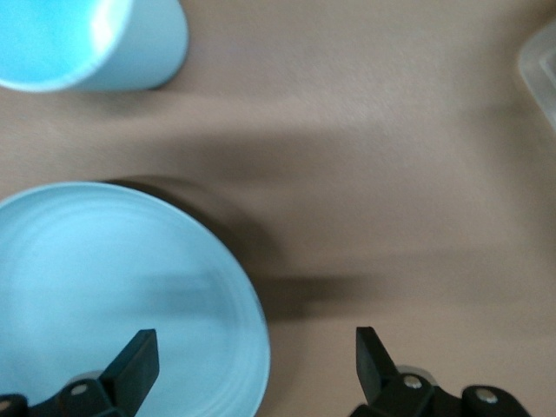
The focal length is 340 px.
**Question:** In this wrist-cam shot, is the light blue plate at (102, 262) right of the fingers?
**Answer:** No

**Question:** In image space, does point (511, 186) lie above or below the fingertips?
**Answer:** Above

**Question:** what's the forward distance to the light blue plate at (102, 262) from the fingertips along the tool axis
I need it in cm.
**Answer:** 5.7 cm

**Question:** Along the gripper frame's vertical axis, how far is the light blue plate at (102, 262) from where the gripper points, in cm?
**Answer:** Up: 1.9 cm

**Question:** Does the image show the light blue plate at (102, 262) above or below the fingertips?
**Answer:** Above

